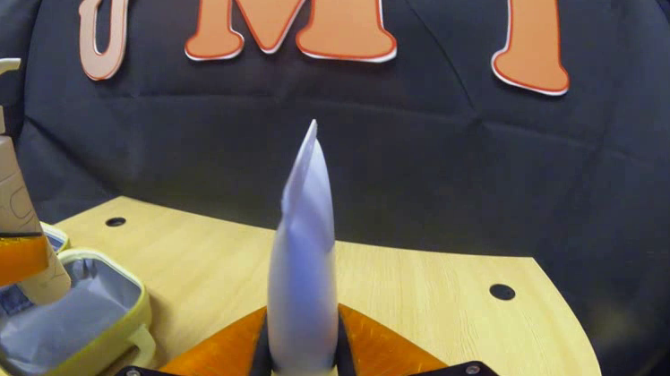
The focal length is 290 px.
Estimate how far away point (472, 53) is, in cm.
33.3
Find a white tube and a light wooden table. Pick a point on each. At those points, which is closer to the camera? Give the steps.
White tube: pixel (304, 272), depth ≈ 9.5 cm
Light wooden table: pixel (439, 299), depth ≈ 39.3 cm
Depths: 9.5 < 39.3
Closer to the camera: white tube
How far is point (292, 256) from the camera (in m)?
0.095
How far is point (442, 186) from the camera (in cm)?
45.2
